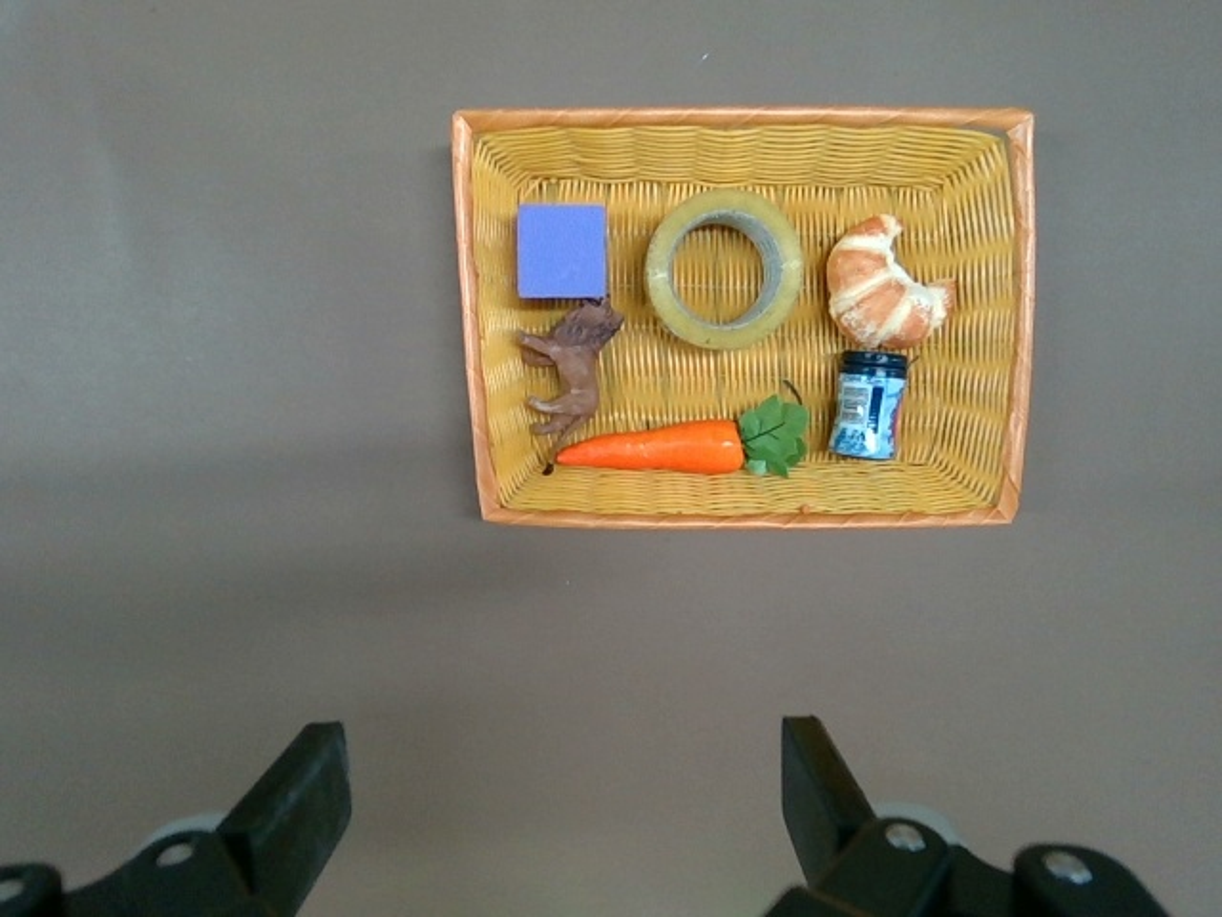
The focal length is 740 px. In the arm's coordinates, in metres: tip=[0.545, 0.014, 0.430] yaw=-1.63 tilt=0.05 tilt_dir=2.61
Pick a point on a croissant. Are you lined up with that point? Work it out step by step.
Croissant: pixel (881, 306)
Where the gripper would land: (607, 456)
Error right in the image ≈ 0.195 m
Error up in the image ≈ 0.110 m
Image right, in the arm's axes = (cos(yaw), sin(yaw)) = (cos(-1.63), sin(-1.63)) = (-0.059, -0.998)
Image up, in the arm's axes = (-sin(yaw), cos(yaw)) = (0.998, -0.059)
Move = error right × image right + error up × image up = 0.195 × (-0.059, -0.998) + 0.110 × (0.998, -0.059) = (0.098, -0.201) m
New position = tip + move = (0.545, 0.014) + (0.098, -0.201) = (0.643, -0.187) m
Distance to move = √(0.098² + (-0.201)²) = 0.224 m
Lined up (within 0.02 m)? 0.224 ≥ 0.02, so no
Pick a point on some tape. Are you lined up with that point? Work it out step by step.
Tape: pixel (745, 211)
Where the gripper would land: (607, 456)
Error right in the image ≈ 0.098 m
Error up in the image ≈ 0.174 m
Image right, in the arm's axes = (cos(yaw), sin(yaw)) = (cos(-1.63), sin(-1.63)) = (-0.059, -0.998)
Image up, in the arm's axes = (-sin(yaw), cos(yaw)) = (0.998, -0.059)
Move = error right × image right + error up × image up = 0.098 × (-0.059, -0.998) + 0.174 × (0.998, -0.059) = (0.168, -0.108) m
New position = tip + move = (0.545, 0.014) + (0.168, -0.108) = (0.713, -0.094) m
Distance to move = √(0.168² + (-0.108)²) = 0.200 m
Lined up (within 0.02 m)? 0.200 ≥ 0.02, so no
